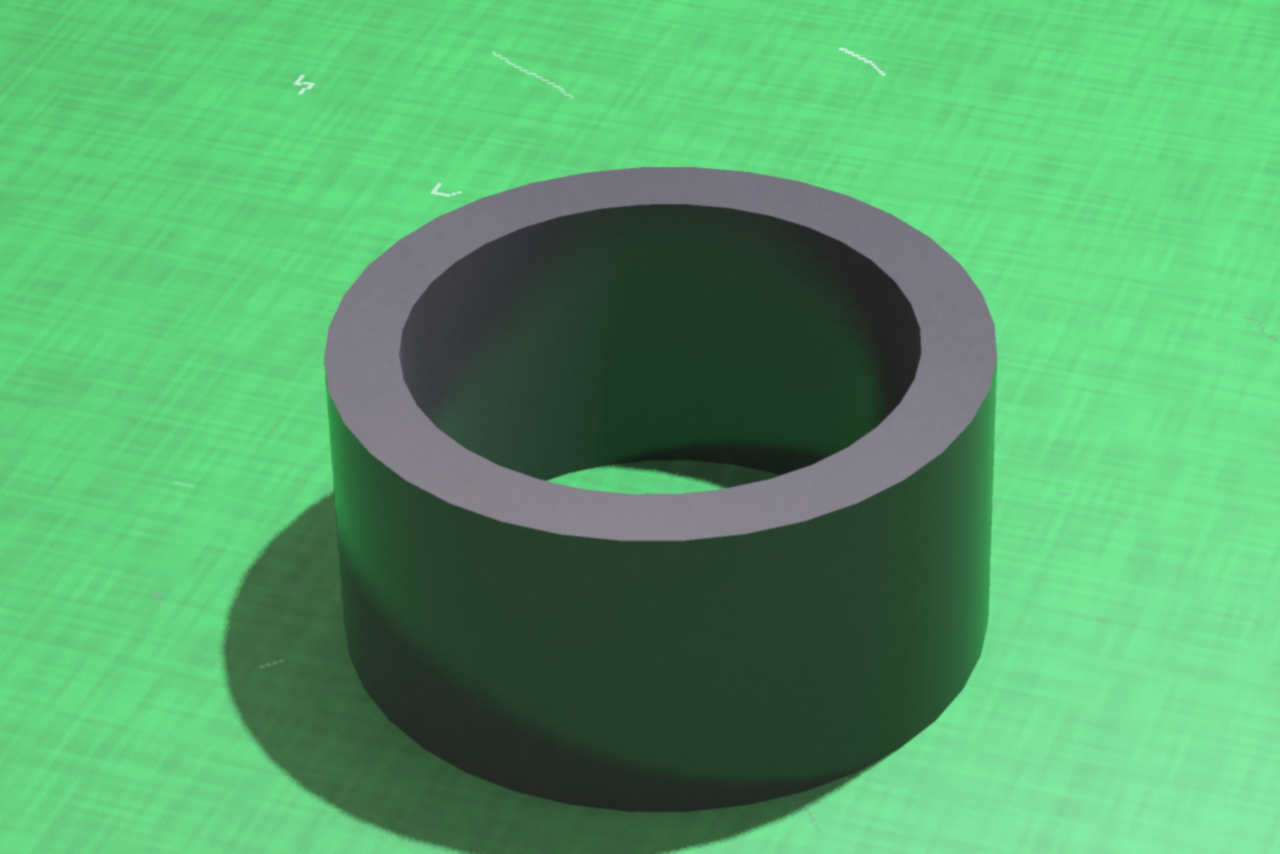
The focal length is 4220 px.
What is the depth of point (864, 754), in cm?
60.7
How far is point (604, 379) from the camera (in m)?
0.662
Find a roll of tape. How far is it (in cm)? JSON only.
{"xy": [663, 591], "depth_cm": 57.9}
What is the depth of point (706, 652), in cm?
58.5
